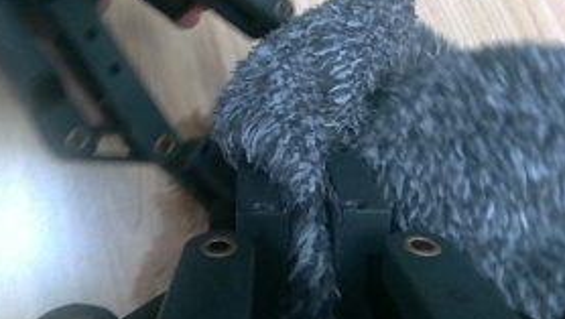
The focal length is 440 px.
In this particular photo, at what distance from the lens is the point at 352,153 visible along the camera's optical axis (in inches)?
3.82

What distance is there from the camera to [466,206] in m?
0.107

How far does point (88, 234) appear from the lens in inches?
8.06

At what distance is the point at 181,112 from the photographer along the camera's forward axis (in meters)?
0.222

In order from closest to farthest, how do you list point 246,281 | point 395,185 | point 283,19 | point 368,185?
1. point 246,281
2. point 368,185
3. point 395,185
4. point 283,19

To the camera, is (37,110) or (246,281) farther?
(37,110)

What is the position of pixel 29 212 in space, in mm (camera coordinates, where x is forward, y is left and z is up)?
(207, 123, -26)

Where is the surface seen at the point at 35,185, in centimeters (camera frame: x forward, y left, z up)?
(21.1, 12.2, -1.3)

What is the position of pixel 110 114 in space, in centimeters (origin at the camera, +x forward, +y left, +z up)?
(12.1, 4.8, 1.3)

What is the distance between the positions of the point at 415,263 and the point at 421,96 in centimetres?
6.2

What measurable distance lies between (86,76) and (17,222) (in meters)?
0.126

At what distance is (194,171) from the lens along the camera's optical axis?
119 mm

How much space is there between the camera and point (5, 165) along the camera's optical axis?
0.699 feet

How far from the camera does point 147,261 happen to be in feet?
0.664

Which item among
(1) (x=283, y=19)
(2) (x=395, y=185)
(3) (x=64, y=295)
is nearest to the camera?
(2) (x=395, y=185)

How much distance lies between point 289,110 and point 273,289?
3.7 cm

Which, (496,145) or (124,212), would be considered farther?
(124,212)

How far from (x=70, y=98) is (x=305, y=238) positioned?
0.254 feet

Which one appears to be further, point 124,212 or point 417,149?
point 124,212

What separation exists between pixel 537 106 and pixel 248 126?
0.244 feet

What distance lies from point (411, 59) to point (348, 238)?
73 mm

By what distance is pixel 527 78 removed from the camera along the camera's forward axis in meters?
0.118

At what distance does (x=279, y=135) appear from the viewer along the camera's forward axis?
9.2 centimetres
